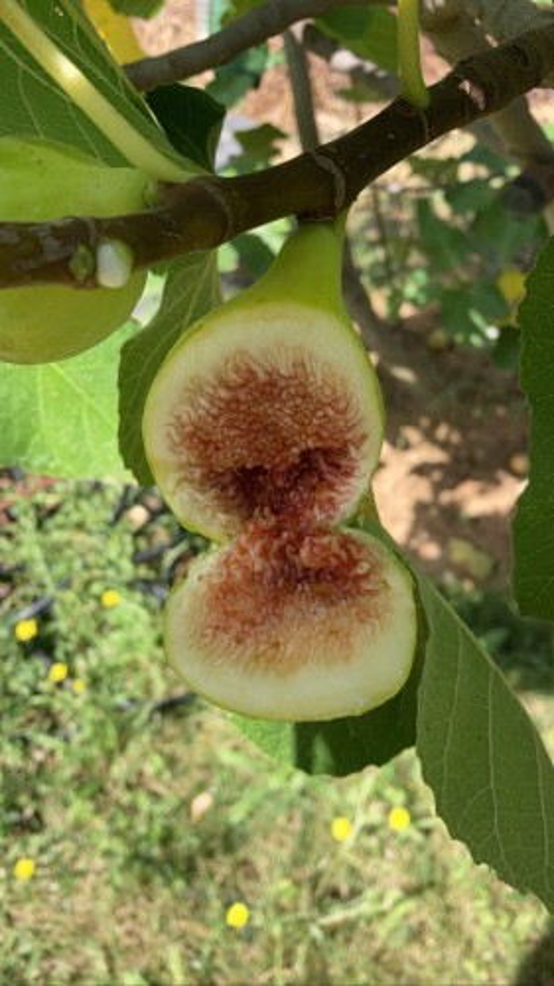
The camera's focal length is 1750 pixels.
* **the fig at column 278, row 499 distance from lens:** 14 in
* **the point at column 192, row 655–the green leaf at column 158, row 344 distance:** 3 in
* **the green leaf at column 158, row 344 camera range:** 15 in
